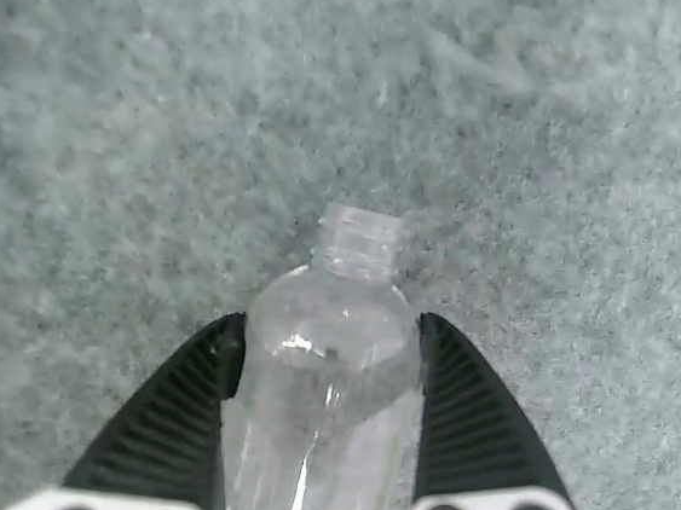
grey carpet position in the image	column 101, row 100
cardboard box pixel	No cardboard box in view
